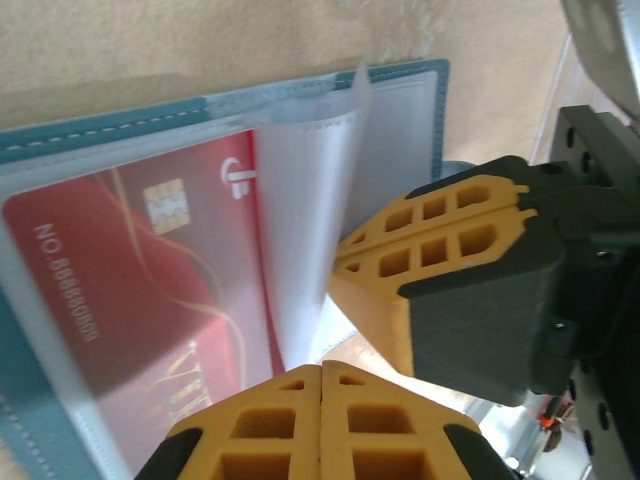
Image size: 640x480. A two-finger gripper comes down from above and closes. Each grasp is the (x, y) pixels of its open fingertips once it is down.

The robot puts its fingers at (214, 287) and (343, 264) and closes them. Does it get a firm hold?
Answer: Yes

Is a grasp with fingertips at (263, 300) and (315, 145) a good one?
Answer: No

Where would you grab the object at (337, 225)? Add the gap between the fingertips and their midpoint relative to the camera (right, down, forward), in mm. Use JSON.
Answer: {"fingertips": [[166, 174], [361, 223]], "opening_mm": 72, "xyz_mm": [-8, -9, 109]}

